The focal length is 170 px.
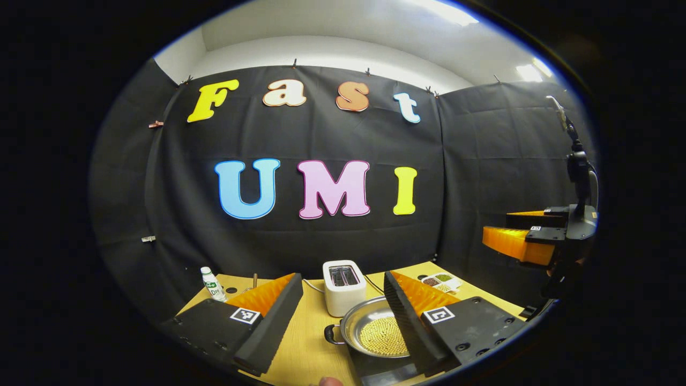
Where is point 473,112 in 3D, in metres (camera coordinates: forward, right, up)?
(0.768, 0.889, 0.643)

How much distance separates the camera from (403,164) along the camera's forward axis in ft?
3.080

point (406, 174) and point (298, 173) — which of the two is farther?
point (406, 174)

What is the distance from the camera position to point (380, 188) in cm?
90.0

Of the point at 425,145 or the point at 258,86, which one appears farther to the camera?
the point at 425,145

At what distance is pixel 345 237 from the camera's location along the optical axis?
2.814 ft

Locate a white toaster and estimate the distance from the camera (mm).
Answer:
(343, 287), 423 mm

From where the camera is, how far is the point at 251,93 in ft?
2.240

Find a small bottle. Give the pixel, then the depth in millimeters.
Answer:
[213,284], 382 millimeters

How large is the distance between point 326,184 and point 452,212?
0.834 meters

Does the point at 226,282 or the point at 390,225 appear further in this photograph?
the point at 390,225

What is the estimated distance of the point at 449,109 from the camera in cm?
94.9

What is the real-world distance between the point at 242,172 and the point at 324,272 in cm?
61.3

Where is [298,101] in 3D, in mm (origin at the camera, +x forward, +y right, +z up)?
(764, -230, 574)

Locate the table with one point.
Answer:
(310,342)

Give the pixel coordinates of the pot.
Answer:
(375,333)

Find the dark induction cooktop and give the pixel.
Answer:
[383,370]

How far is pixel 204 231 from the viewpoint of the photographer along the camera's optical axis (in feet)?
2.113

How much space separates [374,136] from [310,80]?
0.543 meters

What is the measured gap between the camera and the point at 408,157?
946 millimetres

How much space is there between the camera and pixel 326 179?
0.822 metres

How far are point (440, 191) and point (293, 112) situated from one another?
1.058 meters
